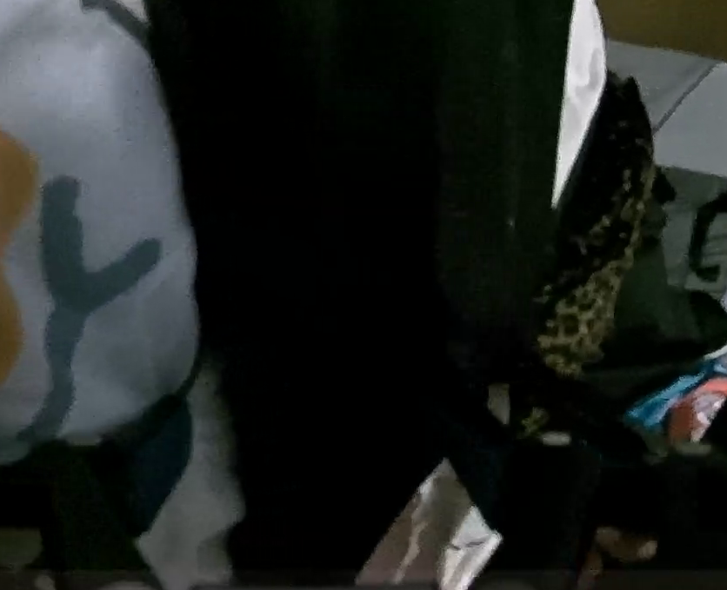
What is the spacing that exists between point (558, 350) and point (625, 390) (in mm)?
250

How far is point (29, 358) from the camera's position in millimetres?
100

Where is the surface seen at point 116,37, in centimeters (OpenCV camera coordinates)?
(-4.4, -4.6, 10.2)

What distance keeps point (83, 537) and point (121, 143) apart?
0.070 metres

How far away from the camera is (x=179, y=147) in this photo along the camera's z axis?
0.413ft

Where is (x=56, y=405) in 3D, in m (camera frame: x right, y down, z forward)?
(-0.056, 0.021, 0.107)

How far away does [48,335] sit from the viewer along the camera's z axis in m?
0.103

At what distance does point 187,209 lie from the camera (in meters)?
0.133

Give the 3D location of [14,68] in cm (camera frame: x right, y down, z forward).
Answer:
(-5.3, -3.4, 8.4)

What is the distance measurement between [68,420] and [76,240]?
0.034m

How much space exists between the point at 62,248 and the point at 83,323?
0.016 m

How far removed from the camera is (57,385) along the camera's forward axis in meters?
0.107

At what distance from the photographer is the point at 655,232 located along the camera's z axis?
0.789 metres

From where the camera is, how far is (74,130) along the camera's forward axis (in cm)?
9.9

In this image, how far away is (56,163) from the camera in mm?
97

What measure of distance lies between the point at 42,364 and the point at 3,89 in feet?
0.158

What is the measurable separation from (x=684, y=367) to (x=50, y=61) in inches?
30.02

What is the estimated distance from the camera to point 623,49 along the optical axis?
579 mm
